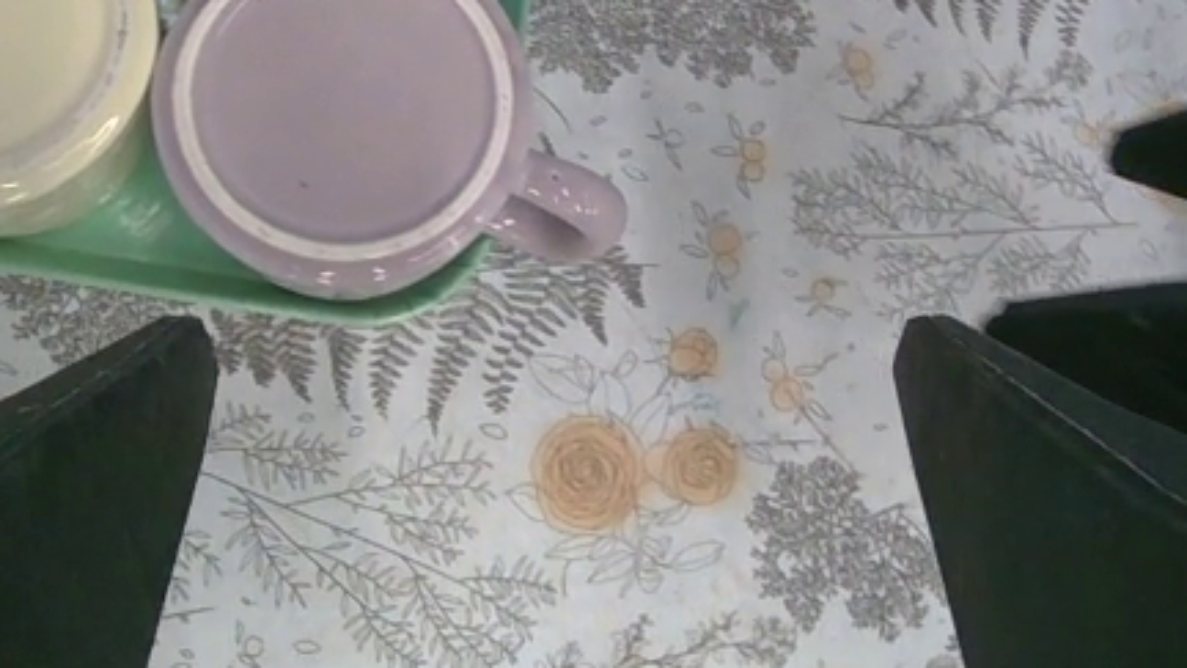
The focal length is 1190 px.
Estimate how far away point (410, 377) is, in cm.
39.8
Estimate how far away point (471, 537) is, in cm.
39.3
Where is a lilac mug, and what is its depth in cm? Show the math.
Position in the image: (344, 83)
Edges: (213, 237), (518, 41)
Apparent size = √((518 − 213)² + (237 − 41)²) = 363 px
Actual size ≈ 9.8 cm
Depth = focal length × actual size ÷ apparent size = 1190 × 9.8 ÷ 363 = 32.1 cm
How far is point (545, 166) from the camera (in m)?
0.339
